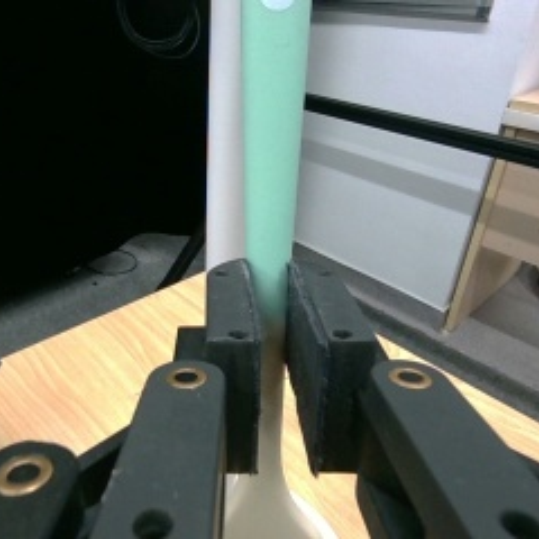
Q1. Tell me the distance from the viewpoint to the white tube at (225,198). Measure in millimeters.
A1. 176 mm

